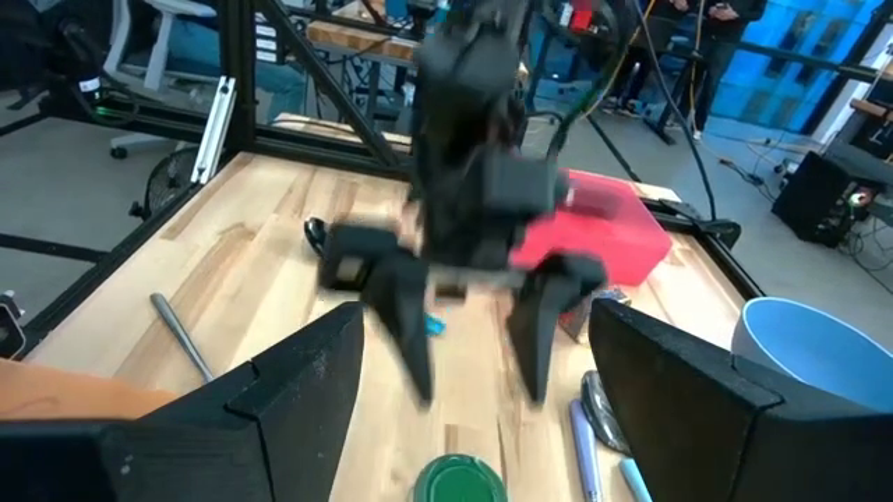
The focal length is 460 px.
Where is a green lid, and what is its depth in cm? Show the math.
Location: (456, 478)
Endpoints: (419, 478), (498, 478)
Size in the image = 498 - 419 = 79 px
Real size ~ 3.8 cm
Depth = focal length * real size / size in the image = 460 * 3.8 / 79 = 22.1 cm
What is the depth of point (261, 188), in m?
0.590
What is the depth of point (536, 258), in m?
0.543
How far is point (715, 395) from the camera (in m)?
0.070
